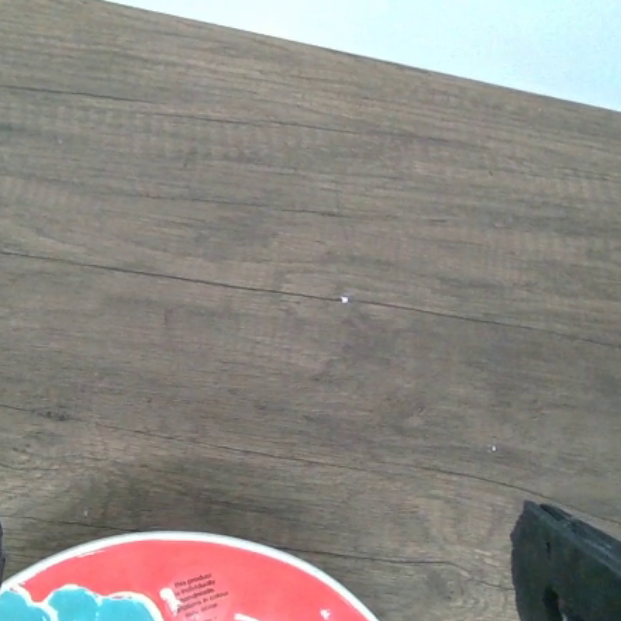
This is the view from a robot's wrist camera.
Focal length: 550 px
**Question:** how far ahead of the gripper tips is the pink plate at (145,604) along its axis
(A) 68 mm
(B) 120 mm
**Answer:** A

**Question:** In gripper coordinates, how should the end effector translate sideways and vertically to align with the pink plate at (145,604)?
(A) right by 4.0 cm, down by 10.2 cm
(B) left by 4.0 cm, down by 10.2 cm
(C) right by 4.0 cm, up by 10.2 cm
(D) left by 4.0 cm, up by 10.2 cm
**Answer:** B

